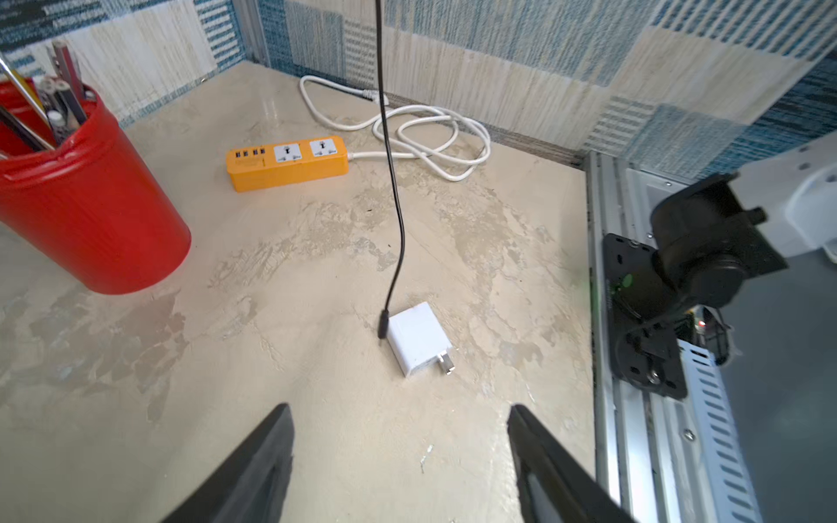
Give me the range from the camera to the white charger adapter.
28.0 cm.
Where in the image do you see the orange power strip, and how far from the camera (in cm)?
(290, 162), 40.3 cm
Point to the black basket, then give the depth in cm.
I don't see any black basket in this image.
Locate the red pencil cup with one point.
(82, 204)
